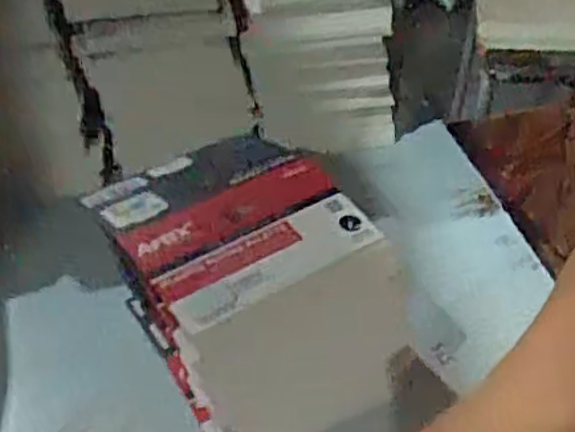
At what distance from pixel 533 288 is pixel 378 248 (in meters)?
0.156

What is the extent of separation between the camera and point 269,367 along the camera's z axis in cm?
34.4

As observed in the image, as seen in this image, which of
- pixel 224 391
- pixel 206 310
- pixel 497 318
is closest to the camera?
pixel 206 310

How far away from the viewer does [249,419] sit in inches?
13.73

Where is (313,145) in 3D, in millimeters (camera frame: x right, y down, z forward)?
(21, -54, 583)

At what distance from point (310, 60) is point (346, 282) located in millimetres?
250

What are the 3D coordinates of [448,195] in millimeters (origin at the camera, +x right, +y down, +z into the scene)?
(115, -15, 524)

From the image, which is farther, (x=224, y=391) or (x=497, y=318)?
(x=497, y=318)

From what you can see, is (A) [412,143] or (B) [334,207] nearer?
(B) [334,207]

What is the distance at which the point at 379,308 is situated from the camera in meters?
0.354

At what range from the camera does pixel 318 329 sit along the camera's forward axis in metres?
0.346

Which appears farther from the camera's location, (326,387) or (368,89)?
(368,89)

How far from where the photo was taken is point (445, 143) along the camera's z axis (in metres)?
0.586

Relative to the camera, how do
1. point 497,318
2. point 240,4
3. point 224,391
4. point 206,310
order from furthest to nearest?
1. point 240,4
2. point 497,318
3. point 224,391
4. point 206,310

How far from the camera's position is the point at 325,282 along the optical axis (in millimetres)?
333

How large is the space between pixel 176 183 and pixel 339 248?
93mm

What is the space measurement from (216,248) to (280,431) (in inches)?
3.85

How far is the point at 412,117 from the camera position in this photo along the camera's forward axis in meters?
0.597

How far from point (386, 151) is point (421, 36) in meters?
0.089

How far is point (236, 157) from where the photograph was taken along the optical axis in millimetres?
391

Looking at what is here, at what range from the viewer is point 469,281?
44.8cm

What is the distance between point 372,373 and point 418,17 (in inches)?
11.68

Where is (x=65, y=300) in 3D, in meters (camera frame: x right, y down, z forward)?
(-0.133, 0.052, 0.465)
